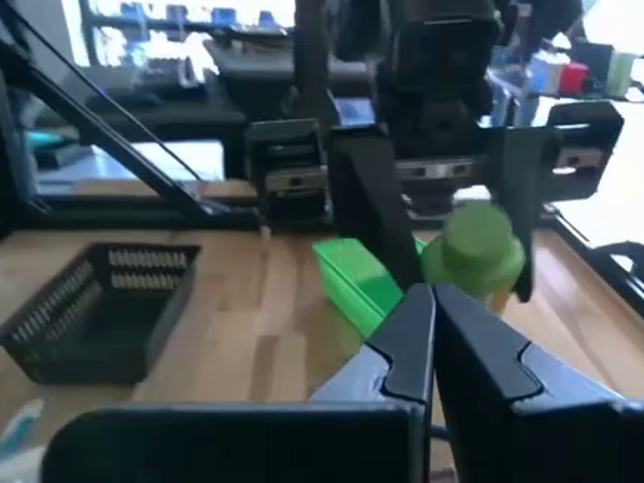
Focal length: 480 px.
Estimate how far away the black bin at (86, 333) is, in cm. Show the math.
True span ≈ 16.5 cm
Opposite edges: (39, 382), (186, 246)
Apparent span = √((186 − 39)² + (382 − 246)²) = 200 px
Distance from the camera = focal length × true span / apparent span = 480 × 16.5 / 200 = 39.6 cm
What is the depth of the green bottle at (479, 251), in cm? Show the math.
True span ≈ 3.0 cm
Opposite edges: (441, 234), (521, 271)
Apparent span = √((521 − 441)² + (271 − 234)²) = 88 px
Distance from the camera = focal length × true span / apparent span = 480 × 3.0 / 88 = 16.4 cm
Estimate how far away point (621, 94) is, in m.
2.368
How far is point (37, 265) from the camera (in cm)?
51.6
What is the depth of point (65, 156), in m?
2.888
